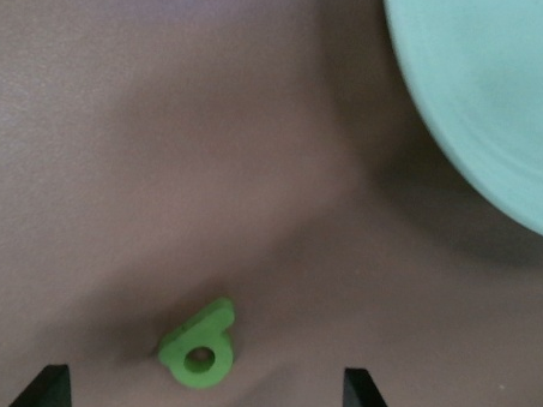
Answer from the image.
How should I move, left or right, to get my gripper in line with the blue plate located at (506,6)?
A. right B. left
A
